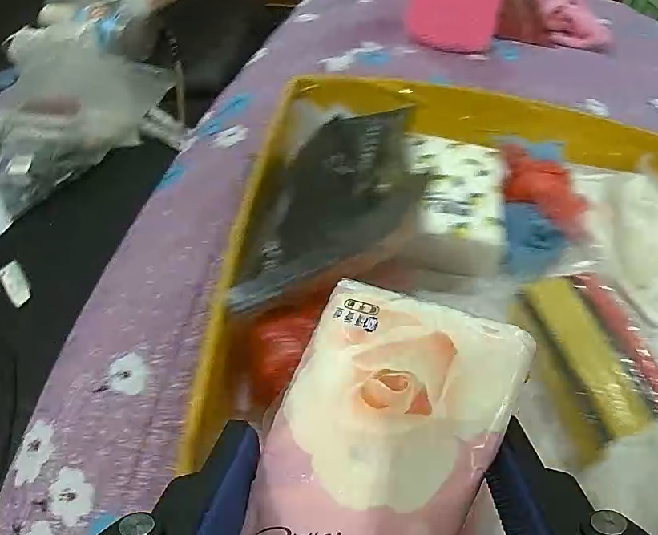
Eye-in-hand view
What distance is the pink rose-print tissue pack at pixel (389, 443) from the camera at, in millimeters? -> ~106 millimeters.
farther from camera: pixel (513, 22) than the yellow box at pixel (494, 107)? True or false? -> True.
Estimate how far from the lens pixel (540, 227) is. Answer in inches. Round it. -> ~8 inches.
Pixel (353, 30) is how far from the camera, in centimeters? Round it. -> ~40 centimeters.
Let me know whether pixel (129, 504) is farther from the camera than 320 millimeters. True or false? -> False.
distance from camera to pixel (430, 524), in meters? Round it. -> ~0.10 meters.
